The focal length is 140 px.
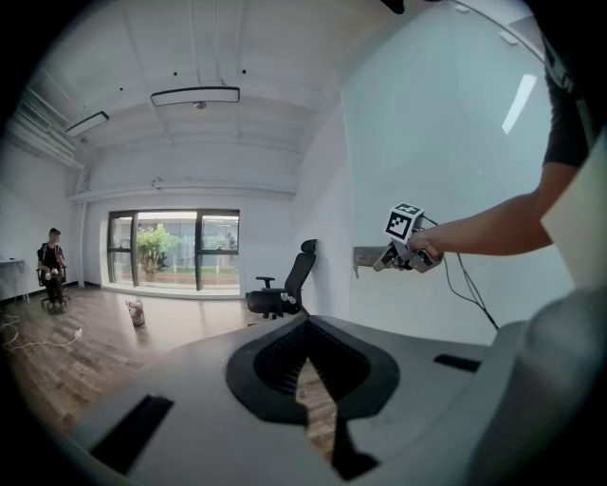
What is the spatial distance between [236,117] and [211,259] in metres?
2.883

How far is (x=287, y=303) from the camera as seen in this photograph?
1.616m

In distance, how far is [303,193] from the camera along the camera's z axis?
7.593 feet

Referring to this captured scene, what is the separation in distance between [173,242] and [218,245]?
3.569ft

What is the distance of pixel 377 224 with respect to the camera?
0.524 m

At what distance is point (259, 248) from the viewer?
9.299 feet

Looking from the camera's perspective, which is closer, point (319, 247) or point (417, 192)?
point (417, 192)

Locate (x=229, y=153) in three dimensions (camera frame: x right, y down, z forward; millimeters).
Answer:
(-1525, -1865, 2459)

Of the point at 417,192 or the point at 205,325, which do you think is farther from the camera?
the point at 205,325

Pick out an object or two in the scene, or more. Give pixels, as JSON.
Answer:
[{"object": "plate", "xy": [365, 253]}]

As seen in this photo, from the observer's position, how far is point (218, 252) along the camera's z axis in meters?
2.786

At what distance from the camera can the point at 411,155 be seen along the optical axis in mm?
372

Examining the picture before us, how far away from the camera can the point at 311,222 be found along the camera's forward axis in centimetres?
194.9

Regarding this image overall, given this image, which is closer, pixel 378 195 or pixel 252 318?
pixel 378 195

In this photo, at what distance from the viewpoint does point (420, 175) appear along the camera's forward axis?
14.01 inches

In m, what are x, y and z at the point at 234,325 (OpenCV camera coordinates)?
(-0.963, 1.129, 1.714)

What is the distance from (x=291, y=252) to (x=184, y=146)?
3291 millimetres

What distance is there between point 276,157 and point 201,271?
116.30 inches
